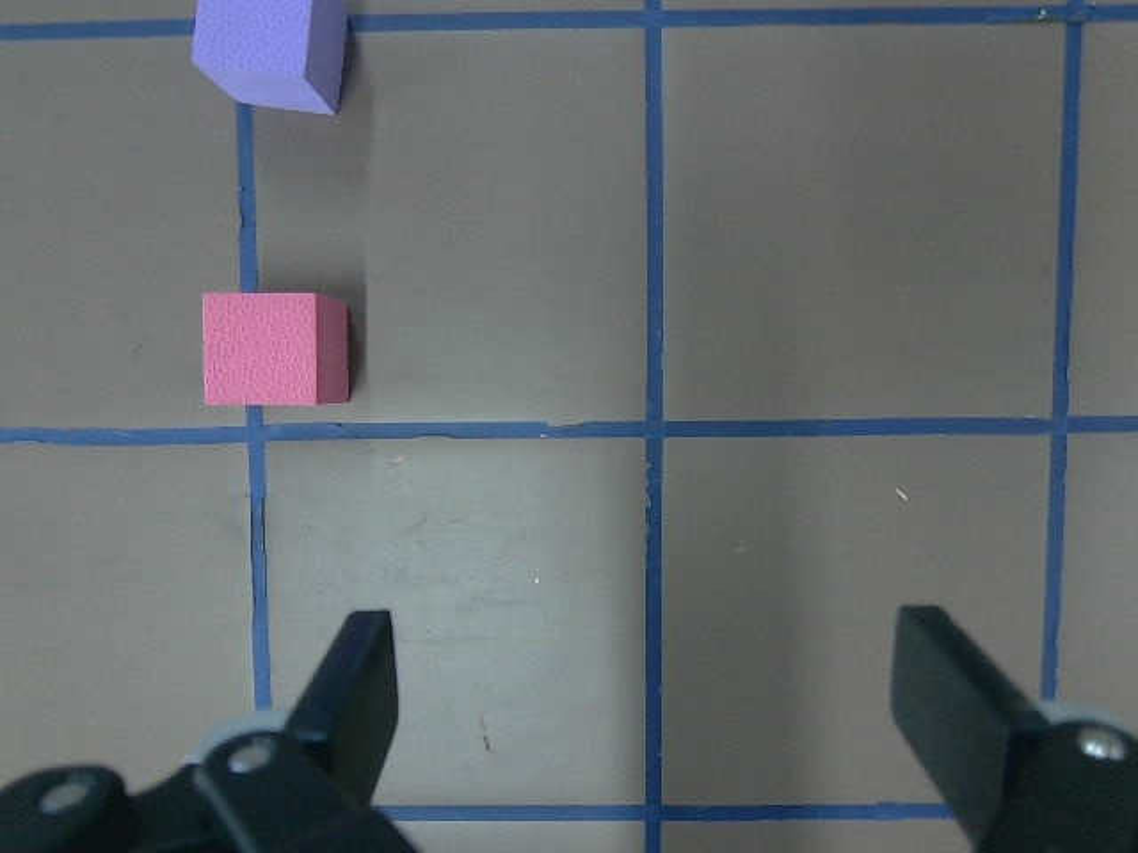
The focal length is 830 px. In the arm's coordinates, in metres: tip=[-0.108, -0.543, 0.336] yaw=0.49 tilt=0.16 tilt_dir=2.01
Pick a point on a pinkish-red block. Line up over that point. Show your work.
Pinkish-red block: pixel (272, 349)
Where the gripper would land: (612, 460)
Gap right in the image ≈ -0.180 m
Gap up in the image ≈ 0.066 m
Image right, in the arm's axes = (cos(yaw), sin(yaw)) = (cos(0.49), sin(0.49)) = (0.882, 0.471)
Image up, in the arm's axes = (-sin(yaw), cos(yaw)) = (-0.471, 0.882)
Move = gap right × image right + gap up × image up = -0.180 × (0.882, 0.471) + 0.066 × (-0.471, 0.882) = (-0.190, -0.027) m
New position = tip + move = (-0.108, -0.543) + (-0.190, -0.027) = (-0.298, -0.570) m
Distance to move = √((-0.190)² + (-0.027)²) = 0.192 m
Lined up to begin with (within 0.02 m)? 0.192 ≥ 0.02, so no
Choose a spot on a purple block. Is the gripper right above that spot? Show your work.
Purple block: pixel (269, 54)
Where the gripper would land: (612, 460)
Gap right in the image ≈ -0.174 m
Gap up in the image ≈ 0.216 m
Image right, in the arm's axes = (cos(yaw), sin(yaw)) = (cos(0.49), sin(0.49)) = (0.882, 0.471)
Image up, in the arm's axes = (-sin(yaw), cos(yaw)) = (-0.471, 0.882)
Move = gap right × image right + gap up × image up = -0.174 × (0.882, 0.471) + 0.216 × (-0.471, 0.882) = (-0.255, 0.109) m
New position = tip + move = (-0.108, -0.543) + (-0.255, 0.109) = (-0.363, -0.434) m
Distance to move = √((-0.255)² + 0.109²) = 0.277 m
Lined up (within 0.02 m)? 0.277 ≥ 0.02, so no
